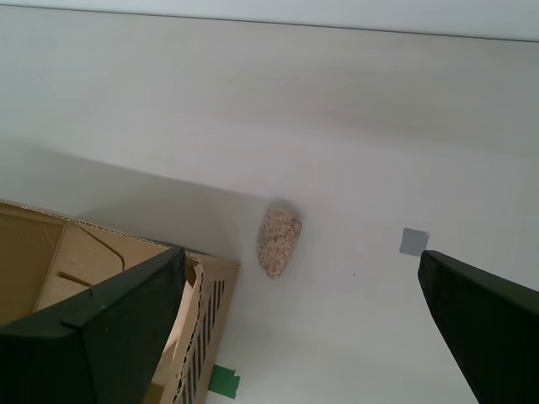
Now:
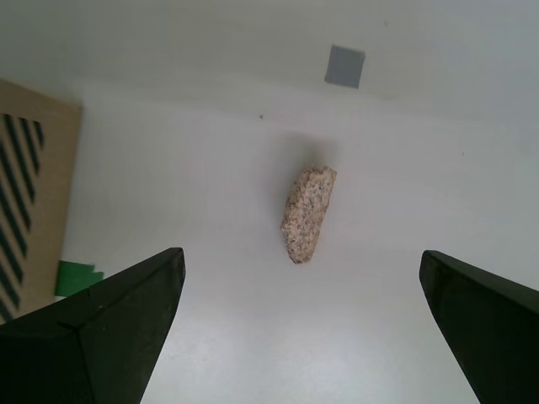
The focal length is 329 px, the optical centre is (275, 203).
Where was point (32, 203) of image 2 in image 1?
[212, 326]
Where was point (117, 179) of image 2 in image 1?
[255, 311]
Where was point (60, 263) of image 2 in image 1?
[214, 366]
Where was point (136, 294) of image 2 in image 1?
on the gripper
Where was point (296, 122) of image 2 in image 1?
[379, 279]
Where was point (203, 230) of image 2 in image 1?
[310, 353]
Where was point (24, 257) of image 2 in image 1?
[203, 361]
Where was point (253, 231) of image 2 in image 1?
[346, 359]
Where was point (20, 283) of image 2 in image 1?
[198, 379]
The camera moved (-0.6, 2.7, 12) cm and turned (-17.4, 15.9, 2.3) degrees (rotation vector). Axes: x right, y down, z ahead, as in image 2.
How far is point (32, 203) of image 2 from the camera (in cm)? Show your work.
In image 1: (212, 326)
Lens distortion: small
Corrected for the turn = (212, 326) rotated by (17.4, -15.9, -2.3) degrees = (120, 231)
Disparity in x = 120 - 32 = 88 px
Pixels from centre = 120 - 275 = -155 px
Depth = (focal length * move right - pixels from centre * move ahead) / disparity = (329 * (-0.6) - (-155) * 12) / 88 = (-197.4 - (-1860)) / 88 = 1662.6 / 88 = 18.9 cm
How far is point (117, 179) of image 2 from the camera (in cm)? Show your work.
In image 1: (255, 311)
Lens distortion: small
Corrected for the turn = (255, 311) rotated by (17.4, -15.9, -2.3) degrees = (165, 212)
Disparity in x = 165 - 117 = 48 px
Pixels from centre = 165 - 275 = -110 px
Depth = (focal length * move right - pixels from centre * move ahead) / disparity = (329 * (-0.6) - (-110) * 12) / 48 = (-197.4 - (-1320)) / 48 = 1122.6 / 48 = 23.4 cm
